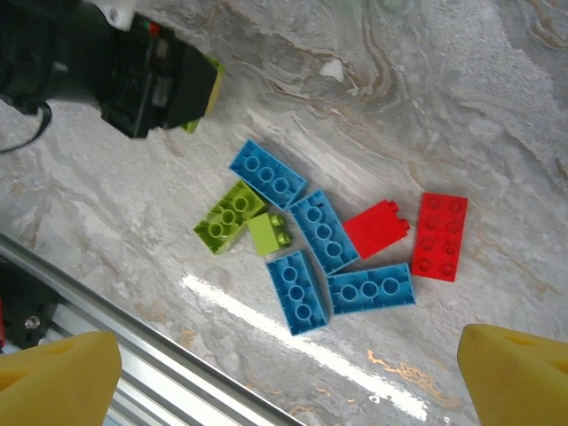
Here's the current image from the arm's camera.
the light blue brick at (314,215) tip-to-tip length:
0.064 m
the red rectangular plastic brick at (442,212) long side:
0.063 m
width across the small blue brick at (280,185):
0.032 m
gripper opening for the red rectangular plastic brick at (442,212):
0.032 m
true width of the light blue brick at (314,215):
0.030 m
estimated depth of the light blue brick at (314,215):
0.284 m
